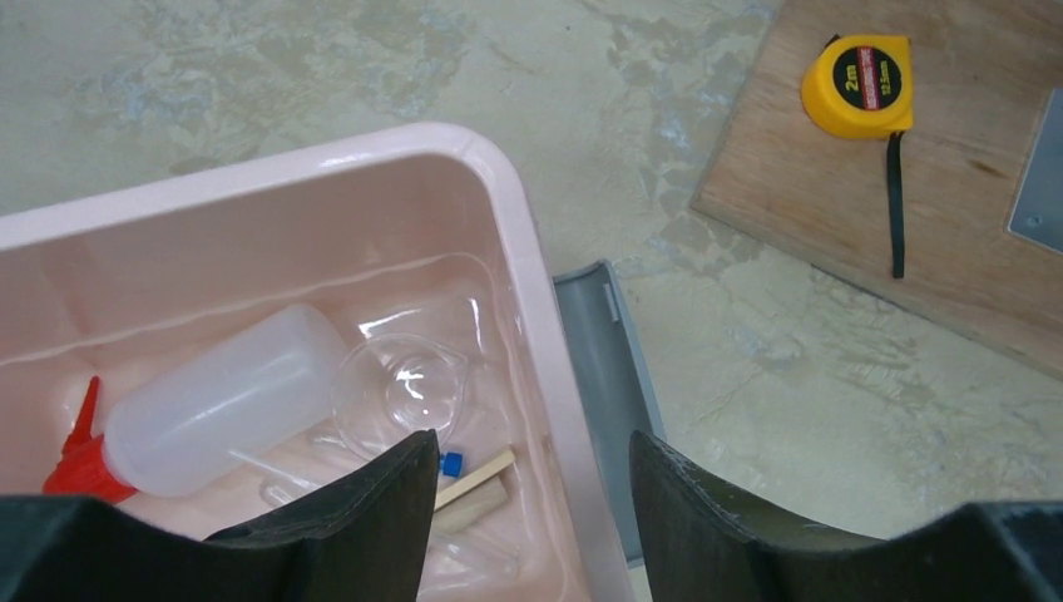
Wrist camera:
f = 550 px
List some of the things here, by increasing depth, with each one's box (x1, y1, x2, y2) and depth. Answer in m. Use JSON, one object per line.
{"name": "white plastic bottle", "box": [44, 305, 347, 503], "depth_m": 0.259}
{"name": "wooden stick", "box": [434, 446, 515, 510], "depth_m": 0.294}
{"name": "wooden stick", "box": [431, 475, 509, 533], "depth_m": 0.298}
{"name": "yellow tape measure", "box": [801, 35, 913, 139], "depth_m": 0.303}
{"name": "clear plastic cup", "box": [332, 334, 468, 460], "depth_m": 0.305}
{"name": "wooden board", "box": [693, 0, 1063, 376], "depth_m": 0.328}

